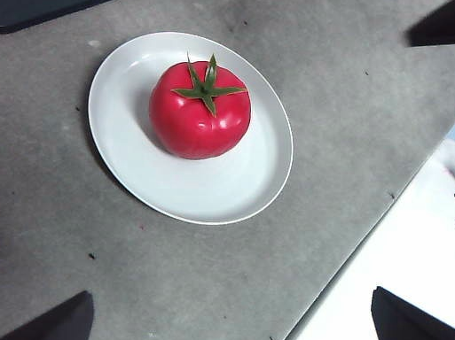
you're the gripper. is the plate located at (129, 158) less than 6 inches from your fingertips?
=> No
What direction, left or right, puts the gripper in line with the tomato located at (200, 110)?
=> Easy: left.
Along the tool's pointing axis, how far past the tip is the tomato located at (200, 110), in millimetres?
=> 204 millimetres in the pointing direction.
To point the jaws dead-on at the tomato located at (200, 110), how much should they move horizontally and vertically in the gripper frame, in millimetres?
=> Shift 26 millimetres to the left and 31 millimetres up.
